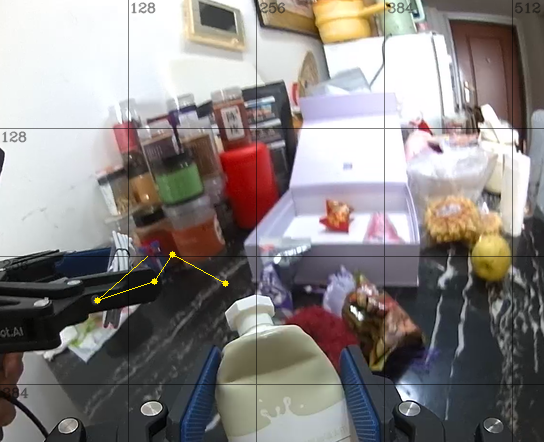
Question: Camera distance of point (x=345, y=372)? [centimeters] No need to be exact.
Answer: 10

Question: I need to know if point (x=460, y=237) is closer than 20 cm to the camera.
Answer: no

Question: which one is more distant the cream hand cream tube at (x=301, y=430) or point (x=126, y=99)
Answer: point (x=126, y=99)

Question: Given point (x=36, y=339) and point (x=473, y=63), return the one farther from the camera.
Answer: point (x=473, y=63)

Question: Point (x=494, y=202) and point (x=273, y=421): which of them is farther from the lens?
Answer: point (x=494, y=202)

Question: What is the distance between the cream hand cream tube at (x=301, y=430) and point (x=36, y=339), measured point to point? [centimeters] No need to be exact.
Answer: 11

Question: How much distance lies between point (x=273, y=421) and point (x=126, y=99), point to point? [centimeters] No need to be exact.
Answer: 58

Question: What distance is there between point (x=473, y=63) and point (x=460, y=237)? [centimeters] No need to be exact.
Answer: 382

